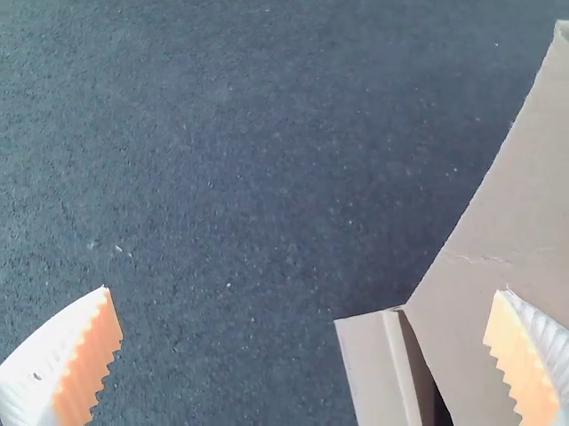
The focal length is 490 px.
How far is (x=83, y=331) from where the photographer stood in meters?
0.103

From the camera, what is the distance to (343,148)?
0.284 m

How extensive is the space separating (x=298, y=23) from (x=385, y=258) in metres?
0.162

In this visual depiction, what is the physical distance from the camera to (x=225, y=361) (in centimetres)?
24.5

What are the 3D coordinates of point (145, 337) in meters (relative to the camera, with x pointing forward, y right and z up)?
(0.240, -0.085, -0.061)

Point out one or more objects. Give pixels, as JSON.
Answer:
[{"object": "lid", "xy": [498, 257]}]

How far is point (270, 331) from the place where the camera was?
25.3cm

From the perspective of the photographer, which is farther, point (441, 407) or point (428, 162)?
point (428, 162)

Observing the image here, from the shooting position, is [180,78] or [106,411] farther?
[180,78]

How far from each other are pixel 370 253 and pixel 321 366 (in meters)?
0.068

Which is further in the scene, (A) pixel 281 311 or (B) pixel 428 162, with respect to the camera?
(B) pixel 428 162

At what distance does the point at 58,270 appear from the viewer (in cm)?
23.9

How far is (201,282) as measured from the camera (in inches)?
9.94

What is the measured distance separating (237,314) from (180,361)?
4.1 centimetres

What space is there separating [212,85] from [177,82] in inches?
0.87

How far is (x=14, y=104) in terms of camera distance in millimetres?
255

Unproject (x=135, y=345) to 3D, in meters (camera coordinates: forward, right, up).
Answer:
(0.238, -0.090, -0.065)

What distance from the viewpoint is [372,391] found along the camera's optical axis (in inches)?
8.44
